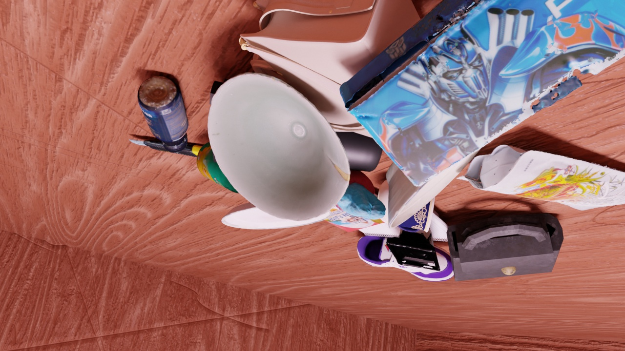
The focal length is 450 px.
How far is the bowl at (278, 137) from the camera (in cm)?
49.2
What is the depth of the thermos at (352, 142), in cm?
58.0
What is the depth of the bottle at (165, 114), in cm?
64.7
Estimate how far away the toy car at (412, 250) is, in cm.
89.8
